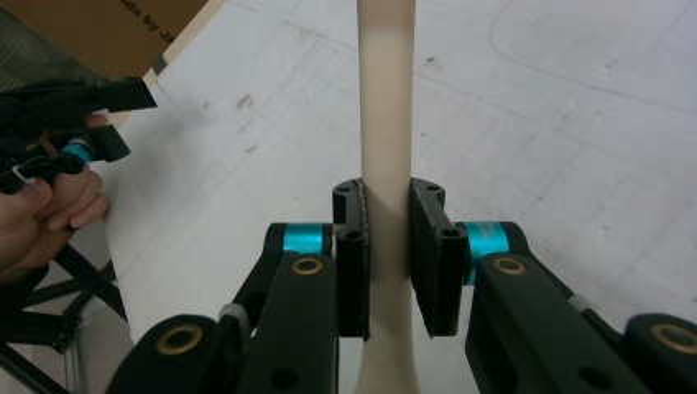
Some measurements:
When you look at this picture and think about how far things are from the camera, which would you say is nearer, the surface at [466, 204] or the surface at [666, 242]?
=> the surface at [666, 242]
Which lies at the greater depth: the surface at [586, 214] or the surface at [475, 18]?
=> the surface at [475, 18]
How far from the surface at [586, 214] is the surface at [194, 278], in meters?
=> 0.214 meters
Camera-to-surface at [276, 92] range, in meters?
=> 0.270 meters
